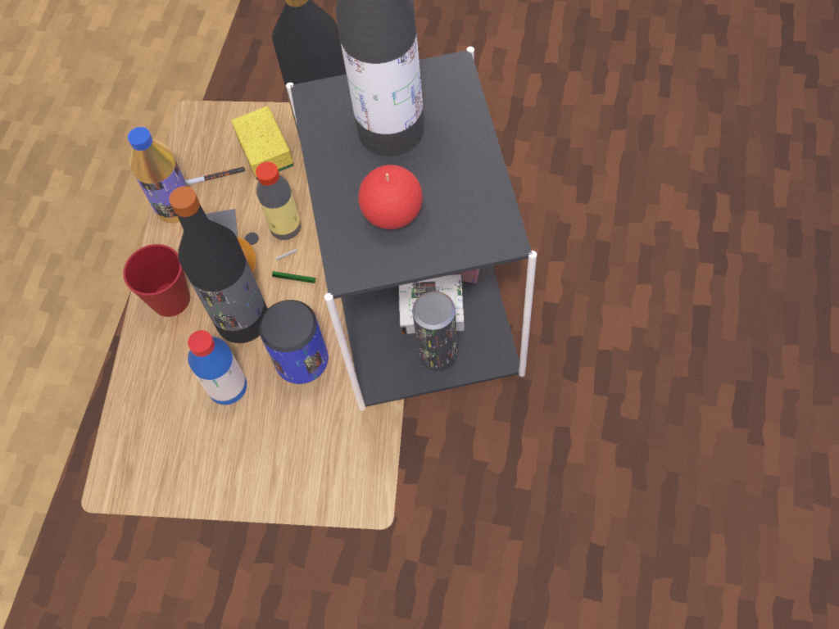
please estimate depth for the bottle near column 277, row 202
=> Approx. 4.3 feet
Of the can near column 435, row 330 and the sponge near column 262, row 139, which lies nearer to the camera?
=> The can
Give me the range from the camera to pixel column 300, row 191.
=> Approx. 4.7 feet
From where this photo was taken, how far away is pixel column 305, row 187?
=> Approx. 4.7 feet
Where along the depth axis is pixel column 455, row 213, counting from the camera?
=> Approx. 3.4 feet
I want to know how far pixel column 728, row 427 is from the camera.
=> Approx. 4.0 feet
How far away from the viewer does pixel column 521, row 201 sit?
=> Approx. 4.6 feet
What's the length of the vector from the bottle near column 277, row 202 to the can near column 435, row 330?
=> Approx. 1.0 feet
